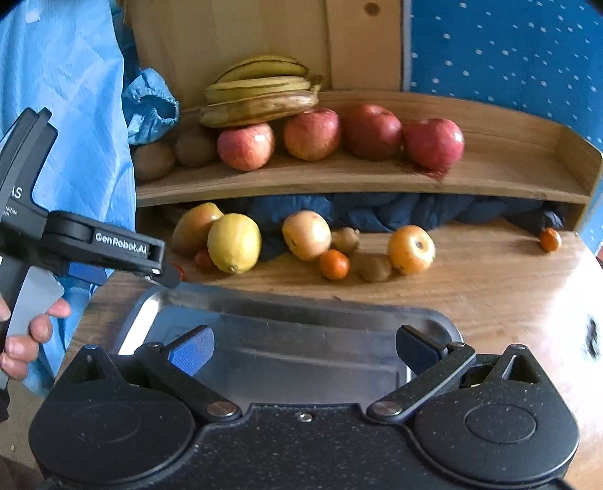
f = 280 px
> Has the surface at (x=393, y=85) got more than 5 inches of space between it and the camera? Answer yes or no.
Yes
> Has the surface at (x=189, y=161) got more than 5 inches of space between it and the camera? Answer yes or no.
Yes
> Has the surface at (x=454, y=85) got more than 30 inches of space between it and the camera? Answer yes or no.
No
